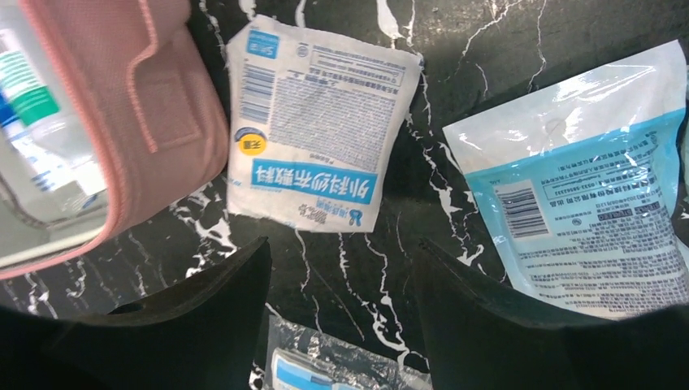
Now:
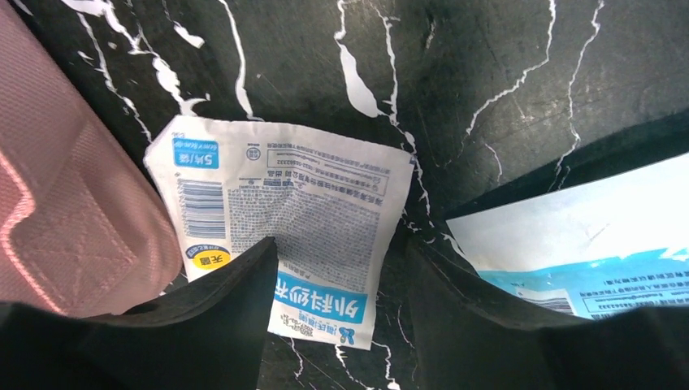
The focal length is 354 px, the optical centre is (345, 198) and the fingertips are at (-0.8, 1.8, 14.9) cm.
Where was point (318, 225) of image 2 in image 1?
[345, 116]
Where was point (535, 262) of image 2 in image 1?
[507, 157]
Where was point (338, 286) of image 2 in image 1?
[355, 167]
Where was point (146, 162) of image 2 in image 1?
[226, 49]
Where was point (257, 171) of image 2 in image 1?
[302, 66]
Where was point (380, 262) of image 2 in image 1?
[390, 148]
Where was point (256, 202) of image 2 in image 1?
[296, 93]
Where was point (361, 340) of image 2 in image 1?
[367, 221]
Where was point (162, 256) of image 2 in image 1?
[214, 144]
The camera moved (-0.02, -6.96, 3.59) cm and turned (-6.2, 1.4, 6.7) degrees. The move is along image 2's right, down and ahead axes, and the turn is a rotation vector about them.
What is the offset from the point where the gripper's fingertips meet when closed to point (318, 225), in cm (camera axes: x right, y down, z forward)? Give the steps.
Same point in image 1: (345, 116)
Lens distortion: small
Corrected for the turn = (345, 116) rotated by (6.2, -1.4, -6.7) degrees = (324, 76)
Shift in y = 76 - 225 = -149 px
Pixels from centre = 76 - 198 = -122 px
Depth = (focal length × move down - pixels from centre × move ahead) / shift = (354 × (-6.96) - (-122) × 3.59) / (-149) = (-2463.84 - (-437.98)) / (-149) = -2025.86 / (-149) = 13.6 cm
Right of the camera = (x - centre x) × depth / focal length = (318 - 345) × 13.6 / 354 = -1.0 cm
Down from the camera = (y - centre y) × depth / focal length = (225 - 198) × 13.6 / 354 = 1.0 cm
Offset = (right, down, depth) - fingertips = (-1.0, 1.0, 13.6) - (-0.8, 1.8, 14.9) = (-0.2, -0.8, -1.3) cm
Between the fingers? maybe
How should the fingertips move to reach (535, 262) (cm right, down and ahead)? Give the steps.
Same point in image 1: (507, 157)
Lens distortion: small
Corrected for the turn = (507, 157) rotated by (6.2, -1.4, -6.7) degrees = (492, 100)
Shift in y = 100 - 262 = -162 px
Pixels from centre = 100 - 198 = -98 px
Depth = (focal length × move down - pixels from centre × move ahead) / shift = (354 × (-6.96) - (-98) × 3.59) / (-162) = (-2463.84 - (-351.82)) / (-162) = -2112.02 / (-162) = 13.0 cm
Right of the camera = (x - centre x) × depth / focal length = (535 - 345) × 13.0 / 354 = 7.0 cm
Down from the camera = (y - centre y) × depth / focal length = (262 - 198) × 13.0 / 354 = 2.4 cm
Offset = (right, down, depth) - fingertips = (7.0, 2.4, 13.0) - (-0.8, 1.8, 14.9) = (7.8, 0.6, -1.9) cm
Between the fingers? no
